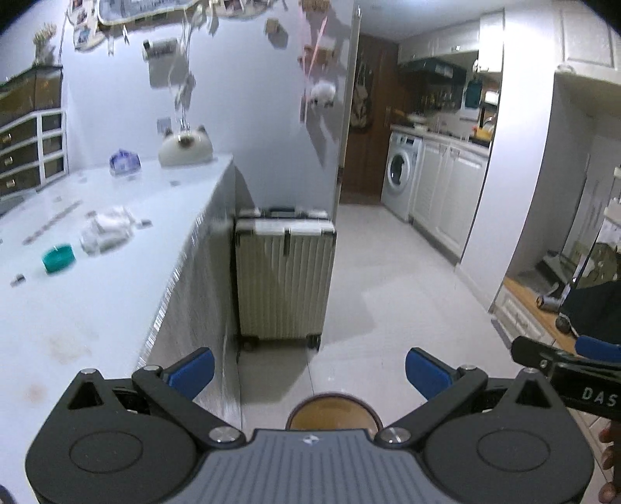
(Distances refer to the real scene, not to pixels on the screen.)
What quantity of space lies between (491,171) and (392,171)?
1385 millimetres

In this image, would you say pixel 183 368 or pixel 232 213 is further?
pixel 232 213

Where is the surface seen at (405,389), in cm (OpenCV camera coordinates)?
(38.7, 43.0, 107.6)

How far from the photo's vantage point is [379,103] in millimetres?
2701

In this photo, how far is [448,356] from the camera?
4.065 feet

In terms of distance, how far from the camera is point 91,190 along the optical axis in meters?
0.580

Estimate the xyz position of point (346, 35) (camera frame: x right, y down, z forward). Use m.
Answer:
(0.133, -0.906, 0.760)

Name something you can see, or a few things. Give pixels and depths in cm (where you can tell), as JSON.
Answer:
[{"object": "round brown-rimmed bin", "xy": [333, 412], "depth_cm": 77.5}, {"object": "washing machine", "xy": [402, 173], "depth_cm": 258.4}, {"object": "cat-shaped plush", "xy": [186, 147], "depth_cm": 74.4}, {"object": "white table", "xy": [78, 321], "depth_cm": 20.7}, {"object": "small teal cap", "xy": [57, 257]}, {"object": "crumpled white tissue", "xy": [108, 228], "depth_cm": 32.4}]

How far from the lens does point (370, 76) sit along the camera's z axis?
2521mm

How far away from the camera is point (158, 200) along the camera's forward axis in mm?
500

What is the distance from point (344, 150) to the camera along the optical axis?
104.9cm

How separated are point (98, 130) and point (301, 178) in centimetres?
86.6

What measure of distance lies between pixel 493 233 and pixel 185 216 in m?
1.720

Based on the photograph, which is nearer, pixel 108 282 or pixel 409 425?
pixel 409 425

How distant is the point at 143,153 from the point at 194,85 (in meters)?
0.321

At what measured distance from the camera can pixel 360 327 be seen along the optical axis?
137.8cm

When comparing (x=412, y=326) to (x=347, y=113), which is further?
(x=412, y=326)

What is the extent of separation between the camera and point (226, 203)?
2.501 feet
